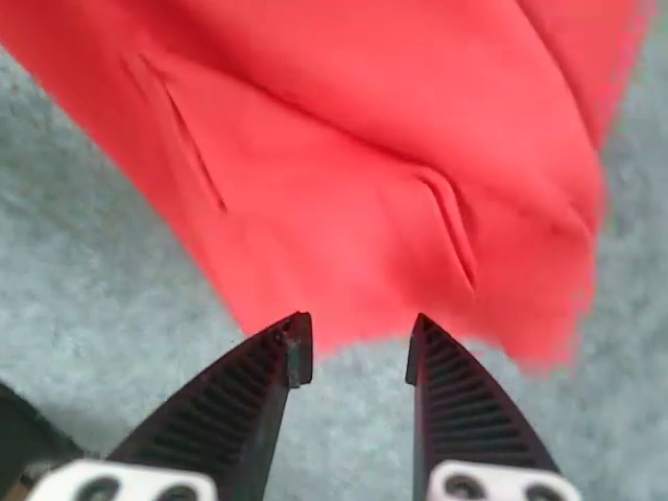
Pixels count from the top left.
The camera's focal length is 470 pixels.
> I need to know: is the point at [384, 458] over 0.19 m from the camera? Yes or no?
Yes
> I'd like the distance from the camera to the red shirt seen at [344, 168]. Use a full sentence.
The distance from the camera to the red shirt seen at [344, 168] is 0.167 m.
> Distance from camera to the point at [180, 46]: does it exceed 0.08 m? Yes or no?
Yes
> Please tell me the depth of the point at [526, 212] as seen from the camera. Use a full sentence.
Seen from the camera, the point at [526, 212] lies at a depth of 0.167 m.
